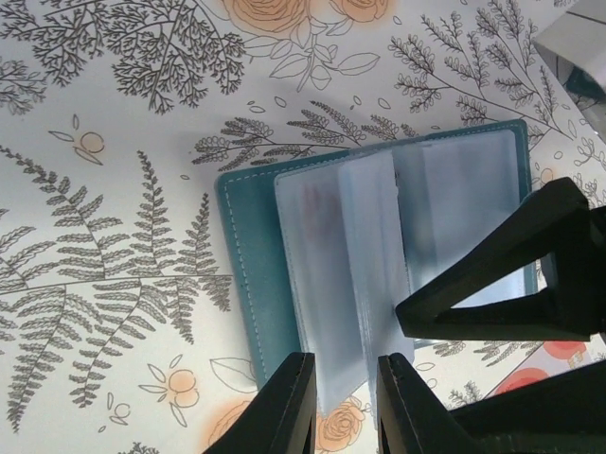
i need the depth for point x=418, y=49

Approximately 7.2 in.

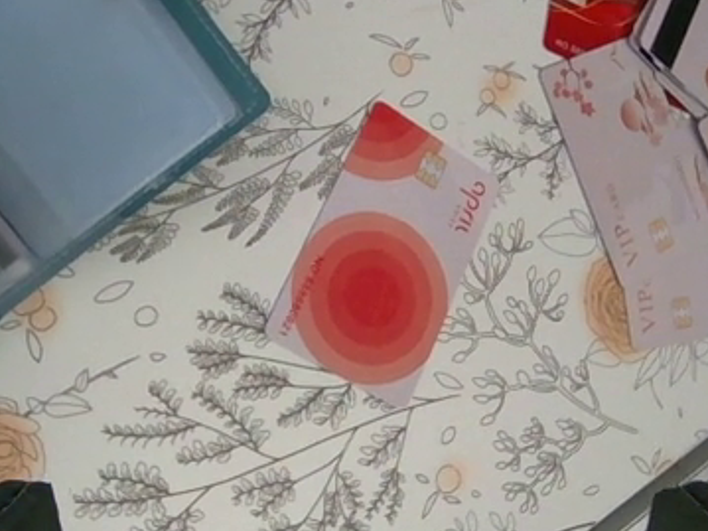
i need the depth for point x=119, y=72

Approximately 8.7 in.

